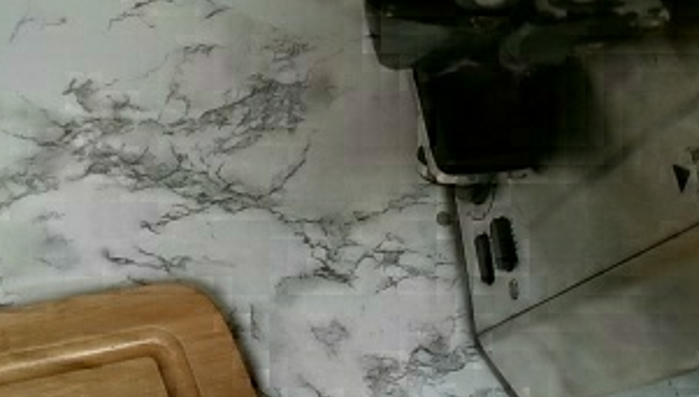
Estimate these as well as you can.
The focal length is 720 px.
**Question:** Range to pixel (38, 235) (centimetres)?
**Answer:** Approx. 25.5 cm

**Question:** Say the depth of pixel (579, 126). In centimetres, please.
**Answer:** Approx. 17.1 cm

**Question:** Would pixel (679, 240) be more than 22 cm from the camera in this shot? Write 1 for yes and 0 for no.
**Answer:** 0

